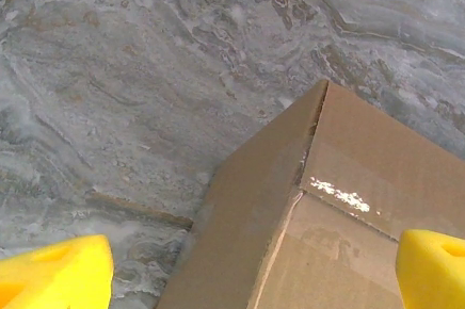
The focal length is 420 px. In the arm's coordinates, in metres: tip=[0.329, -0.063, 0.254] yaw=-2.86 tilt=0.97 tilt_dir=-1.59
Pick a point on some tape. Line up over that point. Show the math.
Tape: at (339, 195)
Where the gripper would land: (116, 287)
Gap right in the picture ≈ 0.074 m
Gap up in the picture ≈ 0.035 m
Picture right, in the arm's axes = (cos(yaw), sin(yaw)) = (cos(-2.86), sin(-2.86)) = (-0.961, -0.278)
Picture up, in the arm's axes = (-sin(yaw), cos(yaw)) = (0.278, -0.961)
Move = gap right · picture right + gap up · picture up = 0.074 · (-0.961, -0.278) + 0.035 · (0.278, -0.961) = (-0.061, -0.054) m
New position = tip + move = (0.329, -0.063) + (-0.061, -0.054) = (0.268, -0.117) m
Distance to move = √((-0.061)² + (-0.054)²) = 0.081 m
Lined up already (within 0.02 m)? 0.081 ≥ 0.02, so no
